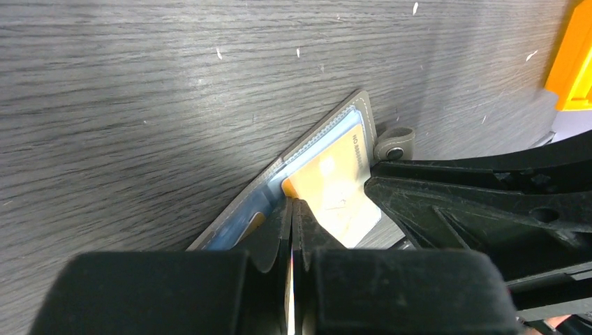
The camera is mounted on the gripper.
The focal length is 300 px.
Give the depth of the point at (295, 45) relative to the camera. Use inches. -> 4.7 in
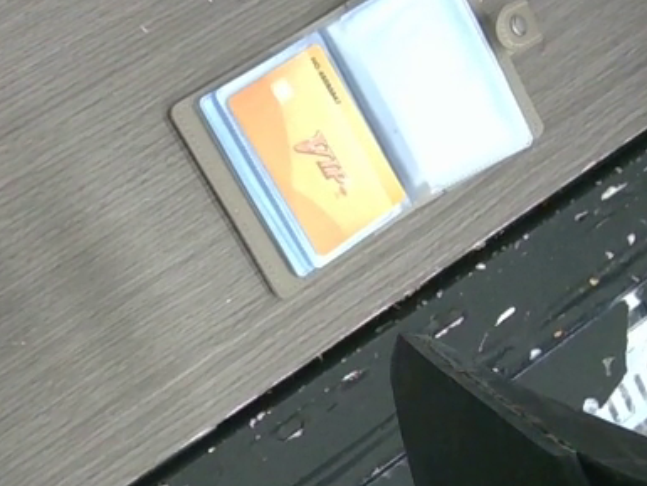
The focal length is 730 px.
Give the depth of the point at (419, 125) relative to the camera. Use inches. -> 14.1 in
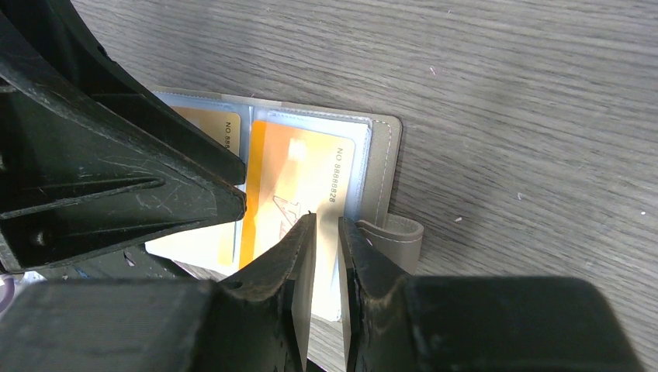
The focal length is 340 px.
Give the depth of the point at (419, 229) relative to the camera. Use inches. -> 5.3 in
